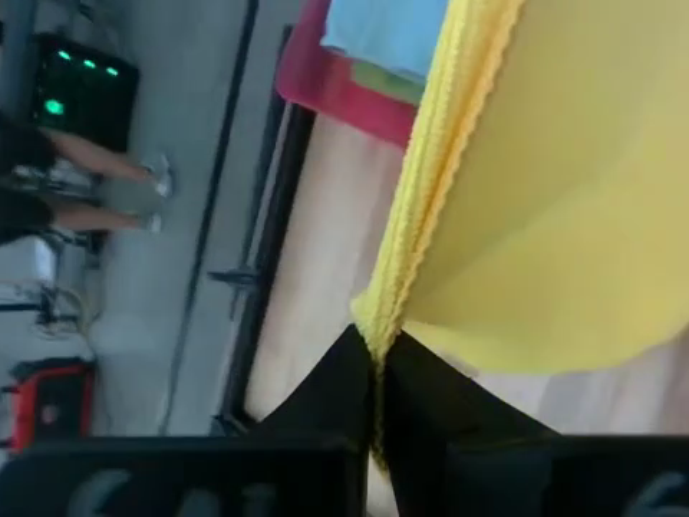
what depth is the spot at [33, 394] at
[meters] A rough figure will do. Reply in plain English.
The spot at [33, 394] is at a depth of 2.56m.
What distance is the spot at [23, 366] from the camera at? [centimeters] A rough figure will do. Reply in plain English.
The distance from the camera to the spot at [23, 366] is 263cm.
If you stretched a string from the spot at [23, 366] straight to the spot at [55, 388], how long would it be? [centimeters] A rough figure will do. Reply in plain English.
The real-world distance between the spot at [23, 366] and the spot at [55, 388] is approximately 22cm.
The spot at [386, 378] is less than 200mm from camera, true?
yes
